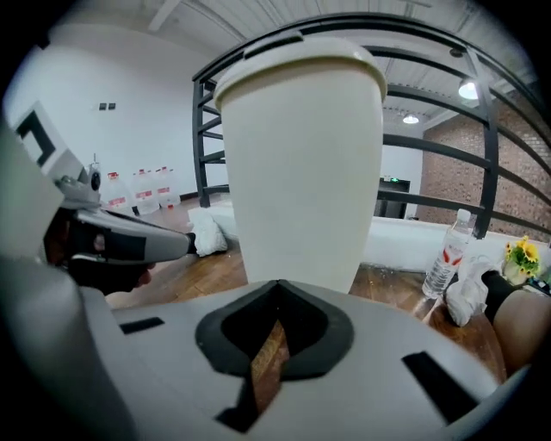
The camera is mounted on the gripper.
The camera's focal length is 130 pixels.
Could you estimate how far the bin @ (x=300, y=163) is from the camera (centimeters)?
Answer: Its depth is about 11.4cm.
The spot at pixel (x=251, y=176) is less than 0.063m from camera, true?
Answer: No.
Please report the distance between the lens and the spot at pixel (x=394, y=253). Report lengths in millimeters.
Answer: The camera is 311mm from the spot at pixel (x=394, y=253).
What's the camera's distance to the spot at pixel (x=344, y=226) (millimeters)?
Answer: Roughly 122mm.
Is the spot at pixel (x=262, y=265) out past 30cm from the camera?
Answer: No.
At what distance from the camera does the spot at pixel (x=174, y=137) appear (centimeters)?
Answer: The spot at pixel (x=174, y=137) sits about 141.0cm away.
